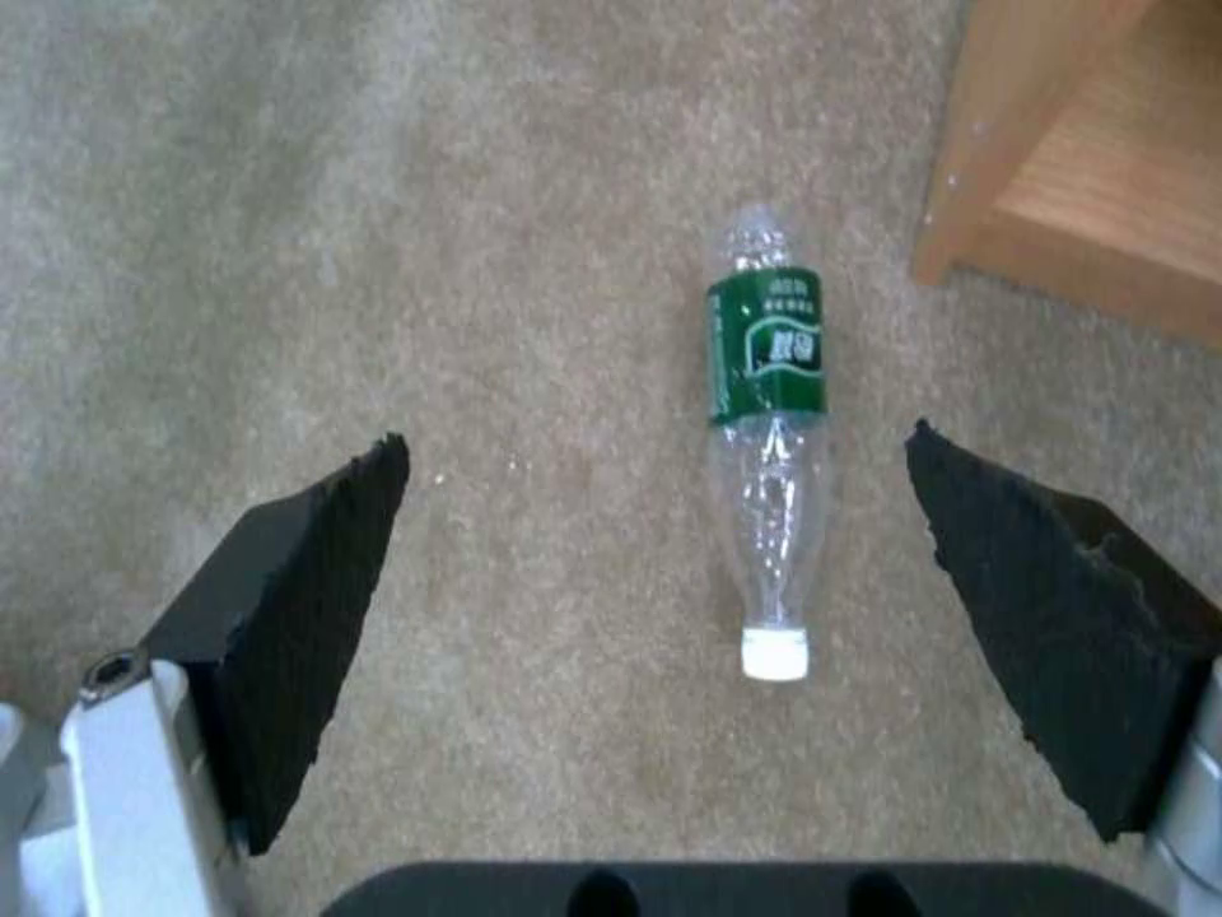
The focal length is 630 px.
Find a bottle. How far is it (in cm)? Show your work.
Location: (770, 462)
Endpoints: (708, 446), (828, 440)
Span in the image = √((828 - 708)² + (446 - 440)²) = 120 px
Physical span ≈ 6.0 cm
Distance = focal length · physical span / span in the image = 630 · 6.0 / 120 = 31.5 cm
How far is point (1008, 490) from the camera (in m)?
0.099
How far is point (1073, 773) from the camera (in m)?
0.087
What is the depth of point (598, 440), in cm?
37.3
